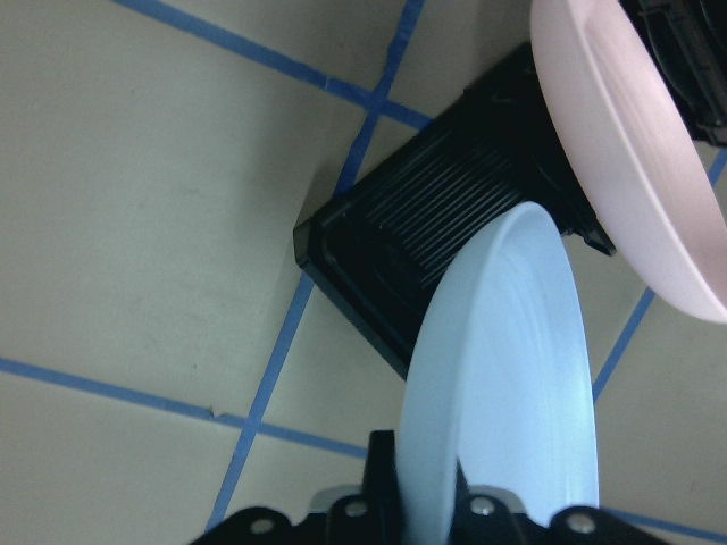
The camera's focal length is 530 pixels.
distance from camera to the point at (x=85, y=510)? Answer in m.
Approx. 0.369 m
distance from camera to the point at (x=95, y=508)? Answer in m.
Approx. 0.370 m
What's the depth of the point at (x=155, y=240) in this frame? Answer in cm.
Approx. 31.9 cm
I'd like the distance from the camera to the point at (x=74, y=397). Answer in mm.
Approx. 342 mm
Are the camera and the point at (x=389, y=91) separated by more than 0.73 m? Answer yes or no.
No
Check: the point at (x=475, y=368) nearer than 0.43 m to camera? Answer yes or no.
Yes
